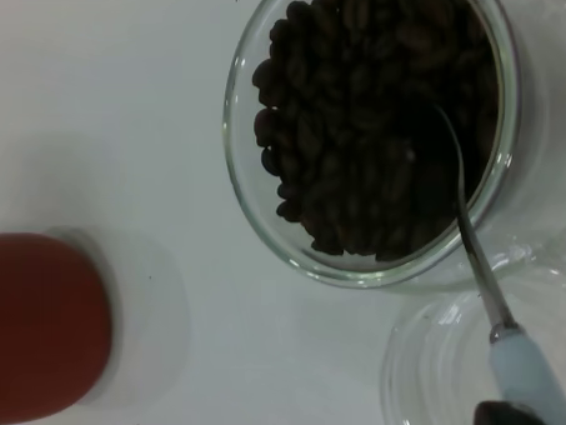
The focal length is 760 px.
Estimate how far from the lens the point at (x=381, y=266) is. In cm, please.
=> Around 20.0 cm.
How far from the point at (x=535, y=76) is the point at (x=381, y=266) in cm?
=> 8.8 cm or so.
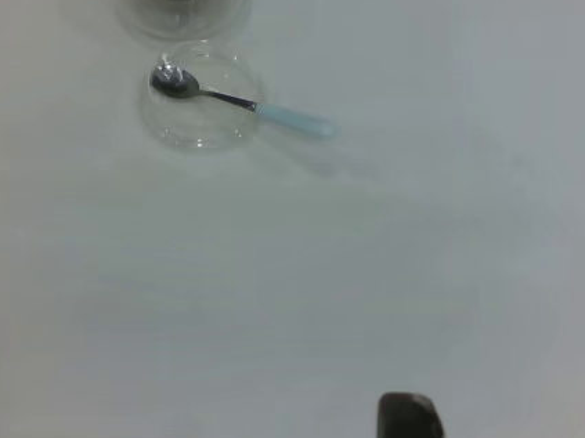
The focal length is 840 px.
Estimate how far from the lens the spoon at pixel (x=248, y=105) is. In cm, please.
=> Around 57.5 cm.
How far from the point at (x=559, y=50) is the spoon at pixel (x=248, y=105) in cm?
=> 23.0 cm or so.
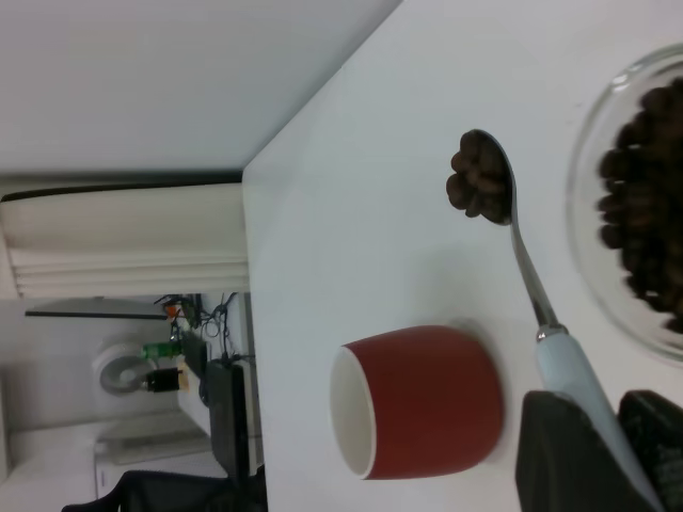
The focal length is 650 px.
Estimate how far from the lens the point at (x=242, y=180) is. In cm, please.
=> Around 100.0 cm.
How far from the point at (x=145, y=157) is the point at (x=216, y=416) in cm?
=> 91.1 cm or so.
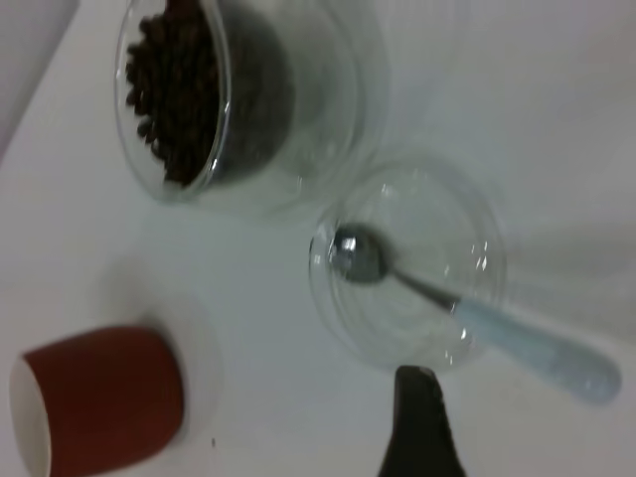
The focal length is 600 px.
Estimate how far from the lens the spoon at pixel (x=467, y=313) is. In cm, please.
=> Around 23.8 cm.
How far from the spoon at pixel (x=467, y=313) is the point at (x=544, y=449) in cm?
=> 5.5 cm or so.
